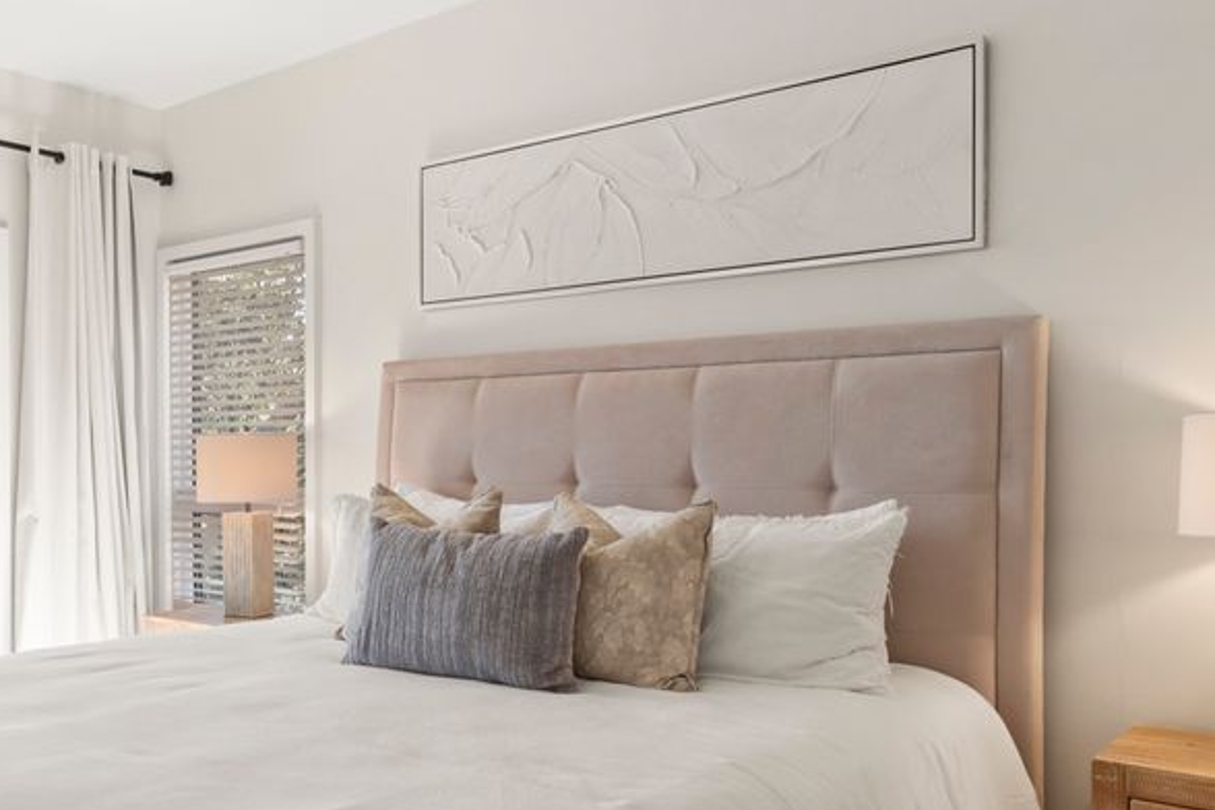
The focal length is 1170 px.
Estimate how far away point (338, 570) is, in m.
3.012
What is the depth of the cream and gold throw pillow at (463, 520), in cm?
286.9
